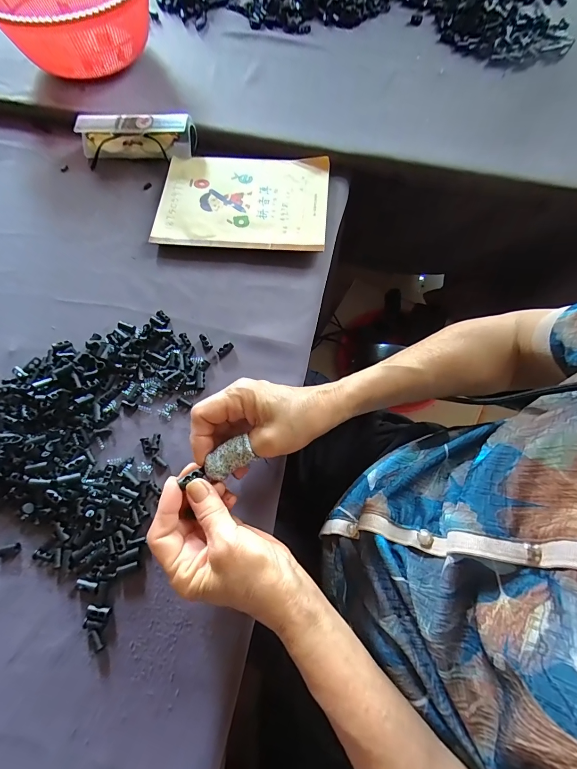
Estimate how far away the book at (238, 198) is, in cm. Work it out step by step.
Edge pixels: (160, 198), (327, 204)
True size ≈ 20.7 cm
Size in pixels = √((327 − 160)² + (204 − 198)²) = 167 px
Focal length ≈ 340 px
Distance = focal length × true size ÷ size in pixels = 340 × 20.7 ÷ 167 = 42.1 cm
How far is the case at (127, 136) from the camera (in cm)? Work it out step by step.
Edge pixels: (74, 132), (196, 130)
True size ≈ 16.0 cm
Size in pixels = √((196 − 74)² + (132 − 130)²) = 122 px
Distance = focal length × true size ÷ size in pixels = 340 × 16.0 ÷ 122 = 44.6 cm
